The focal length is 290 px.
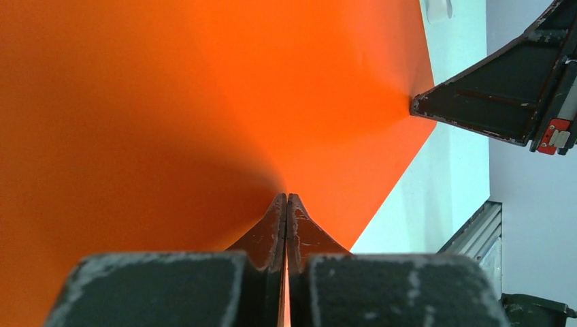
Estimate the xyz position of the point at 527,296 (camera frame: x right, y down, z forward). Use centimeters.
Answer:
(30.9, 17.1, 37.7)

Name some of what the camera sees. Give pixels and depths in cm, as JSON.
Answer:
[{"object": "thin orange sheet", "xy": [170, 102], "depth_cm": 11.3}]

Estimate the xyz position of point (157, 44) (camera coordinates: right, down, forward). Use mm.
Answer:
(-49, -45, 108)

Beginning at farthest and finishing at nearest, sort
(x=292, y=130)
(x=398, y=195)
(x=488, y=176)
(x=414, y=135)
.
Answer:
1. (x=488, y=176)
2. (x=398, y=195)
3. (x=414, y=135)
4. (x=292, y=130)

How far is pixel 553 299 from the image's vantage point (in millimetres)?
618

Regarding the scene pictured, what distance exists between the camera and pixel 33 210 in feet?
0.296

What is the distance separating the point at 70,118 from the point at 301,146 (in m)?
0.101

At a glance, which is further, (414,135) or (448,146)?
(448,146)

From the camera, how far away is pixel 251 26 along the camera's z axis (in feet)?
0.437

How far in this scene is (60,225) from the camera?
0.095 meters

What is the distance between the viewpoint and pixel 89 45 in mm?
95

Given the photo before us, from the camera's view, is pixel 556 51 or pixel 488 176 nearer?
pixel 556 51

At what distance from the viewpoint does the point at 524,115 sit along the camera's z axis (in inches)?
7.05

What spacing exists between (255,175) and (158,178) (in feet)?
0.146

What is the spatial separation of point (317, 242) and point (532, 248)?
75.6 centimetres

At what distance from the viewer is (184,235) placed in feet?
0.394

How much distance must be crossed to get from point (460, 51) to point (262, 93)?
0.437 m

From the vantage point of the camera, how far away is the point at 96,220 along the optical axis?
10.1 cm
